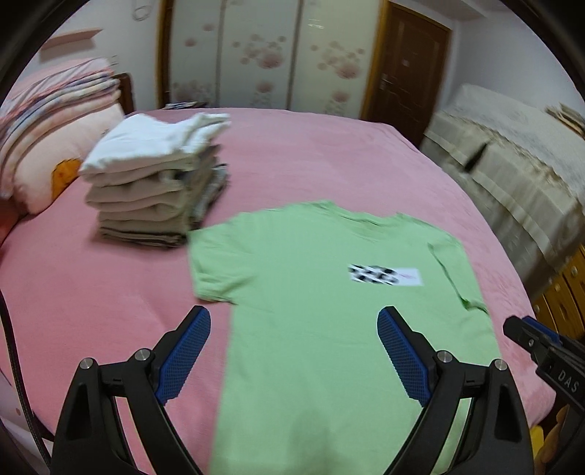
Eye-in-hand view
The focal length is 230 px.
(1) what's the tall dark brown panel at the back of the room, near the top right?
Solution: It's a brown door.
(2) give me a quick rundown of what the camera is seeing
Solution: A light green garment is spread out on a bed with a pink sheet, next to a pile of folded cloth, with gripper fingers in the foreground and a wardrobe and door behind.
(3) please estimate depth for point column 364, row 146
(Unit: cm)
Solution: 86.1 cm.
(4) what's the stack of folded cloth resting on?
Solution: It's resting on the pink sheet covering the bed.
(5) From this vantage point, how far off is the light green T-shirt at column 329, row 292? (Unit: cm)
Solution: 33.1 cm.
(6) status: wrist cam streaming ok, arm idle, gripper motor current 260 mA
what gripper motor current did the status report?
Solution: 260 mA
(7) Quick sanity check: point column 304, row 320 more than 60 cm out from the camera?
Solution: No.
